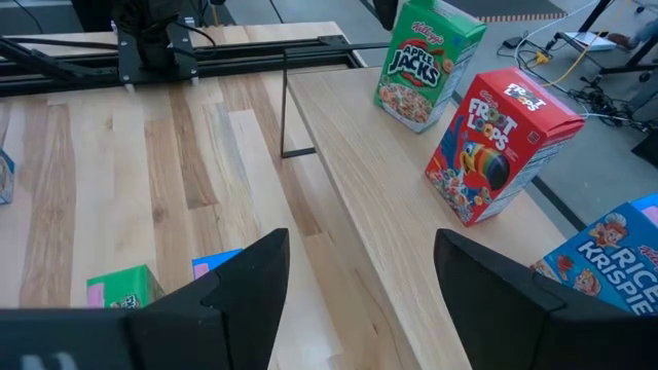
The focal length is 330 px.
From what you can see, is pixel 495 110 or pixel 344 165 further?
pixel 344 165

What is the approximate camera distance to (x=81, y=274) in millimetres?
371

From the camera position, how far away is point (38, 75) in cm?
54.2

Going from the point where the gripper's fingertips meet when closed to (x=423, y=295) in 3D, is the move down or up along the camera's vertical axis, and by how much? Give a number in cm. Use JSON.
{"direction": "down", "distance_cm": 6.7}

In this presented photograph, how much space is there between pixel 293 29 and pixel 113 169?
50.4 cm

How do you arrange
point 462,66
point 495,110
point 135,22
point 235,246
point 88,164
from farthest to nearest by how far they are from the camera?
point 135,22
point 88,164
point 235,246
point 462,66
point 495,110

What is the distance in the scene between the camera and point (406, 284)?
26.5cm

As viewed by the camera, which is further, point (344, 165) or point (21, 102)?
point (21, 102)

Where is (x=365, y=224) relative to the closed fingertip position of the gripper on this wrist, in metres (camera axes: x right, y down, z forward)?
(0.018, 0.015, 0.186)

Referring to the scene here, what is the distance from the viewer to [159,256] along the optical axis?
15.67 inches

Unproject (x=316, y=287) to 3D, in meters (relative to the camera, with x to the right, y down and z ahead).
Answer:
(-0.020, 0.120, 0.398)

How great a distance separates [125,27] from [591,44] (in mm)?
3321

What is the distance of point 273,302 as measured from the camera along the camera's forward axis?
0.087 m

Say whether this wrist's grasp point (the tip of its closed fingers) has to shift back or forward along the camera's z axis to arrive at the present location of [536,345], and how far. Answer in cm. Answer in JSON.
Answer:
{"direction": "back", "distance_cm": 4.8}

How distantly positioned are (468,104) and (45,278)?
46.8 cm

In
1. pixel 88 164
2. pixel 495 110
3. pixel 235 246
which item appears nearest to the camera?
pixel 495 110

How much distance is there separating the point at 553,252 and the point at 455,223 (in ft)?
0.283

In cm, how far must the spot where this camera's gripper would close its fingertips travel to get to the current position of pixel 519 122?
18.3

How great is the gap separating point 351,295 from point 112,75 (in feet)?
1.737

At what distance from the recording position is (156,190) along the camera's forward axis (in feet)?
1.486

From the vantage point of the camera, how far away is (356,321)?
37.5cm

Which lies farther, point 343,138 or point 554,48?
point 554,48

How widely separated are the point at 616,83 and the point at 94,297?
136.58 inches

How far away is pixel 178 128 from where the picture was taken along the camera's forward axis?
0.529 meters

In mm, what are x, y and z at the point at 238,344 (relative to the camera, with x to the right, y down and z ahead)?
(-18, 30, 64)

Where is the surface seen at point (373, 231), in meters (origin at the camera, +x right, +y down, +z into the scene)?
(0.036, 0.039, 0.291)

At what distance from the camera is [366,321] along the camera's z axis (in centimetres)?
37.8
